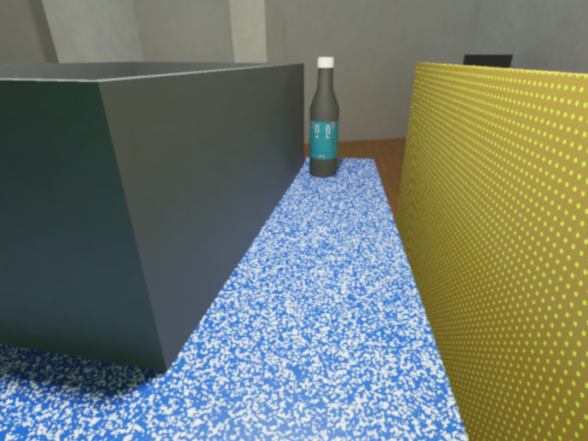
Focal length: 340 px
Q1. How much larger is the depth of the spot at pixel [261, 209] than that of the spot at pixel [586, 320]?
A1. The gap is 27.6 centimeters.

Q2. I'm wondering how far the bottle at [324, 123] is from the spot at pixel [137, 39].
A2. ~187.3 centimeters

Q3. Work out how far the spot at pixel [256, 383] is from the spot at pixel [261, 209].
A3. Looks like 27.2 centimeters.

